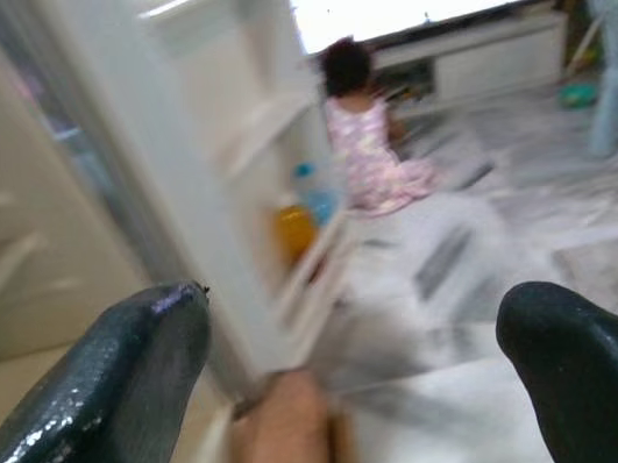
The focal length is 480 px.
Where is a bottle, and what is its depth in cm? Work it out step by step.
Position in the image: (318, 198)
Opposite edges: (297, 165), (331, 218)
Apparent size = sqrt((331 - 297)**2 + (218 - 165)**2) = 63 px
Actual size ~ 11.8 cm
Distance = focal length * actual size / apparent size = 480 * 11.8 / 63 = 89.9 cm
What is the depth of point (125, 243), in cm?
60.7
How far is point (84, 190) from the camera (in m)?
0.557
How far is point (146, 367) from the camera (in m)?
0.069
